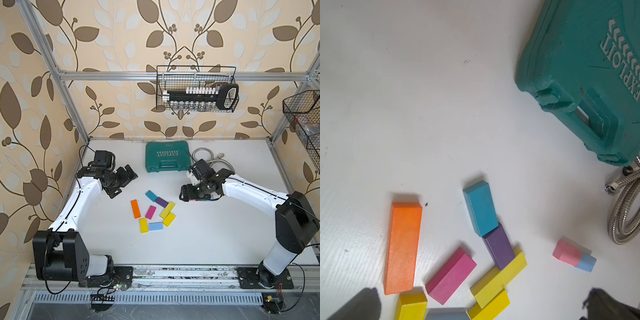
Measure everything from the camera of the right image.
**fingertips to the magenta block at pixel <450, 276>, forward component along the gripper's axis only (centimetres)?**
11.7 cm

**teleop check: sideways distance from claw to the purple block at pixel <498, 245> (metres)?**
Right 0.020 m

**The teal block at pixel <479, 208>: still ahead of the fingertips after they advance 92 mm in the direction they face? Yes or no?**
Yes

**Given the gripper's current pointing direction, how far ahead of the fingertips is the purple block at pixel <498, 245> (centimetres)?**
15.6 cm

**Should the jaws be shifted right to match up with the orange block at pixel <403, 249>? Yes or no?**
No

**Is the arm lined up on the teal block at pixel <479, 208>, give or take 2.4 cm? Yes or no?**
No

